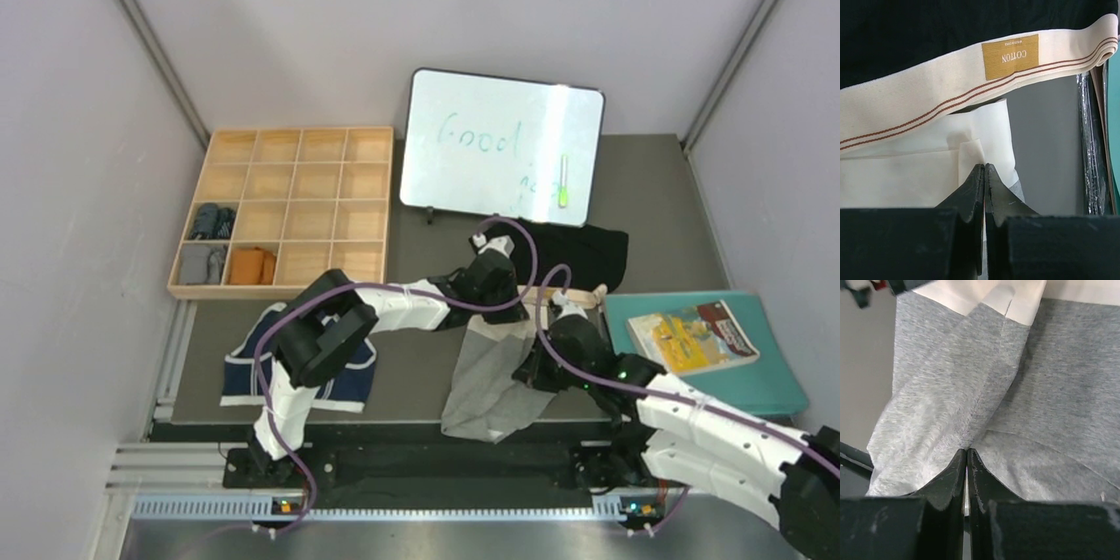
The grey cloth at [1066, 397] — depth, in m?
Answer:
0.140 meters
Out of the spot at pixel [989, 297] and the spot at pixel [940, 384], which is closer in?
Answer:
the spot at pixel [989, 297]
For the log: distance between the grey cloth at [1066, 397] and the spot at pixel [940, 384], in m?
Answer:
0.095 meters
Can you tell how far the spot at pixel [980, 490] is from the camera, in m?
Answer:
0.081 meters
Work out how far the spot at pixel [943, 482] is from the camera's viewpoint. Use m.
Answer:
0.089 meters
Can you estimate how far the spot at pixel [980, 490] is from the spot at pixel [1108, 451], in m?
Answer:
0.094 meters
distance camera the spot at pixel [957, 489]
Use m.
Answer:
0.083 meters
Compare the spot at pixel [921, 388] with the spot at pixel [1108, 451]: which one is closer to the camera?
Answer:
the spot at pixel [1108, 451]
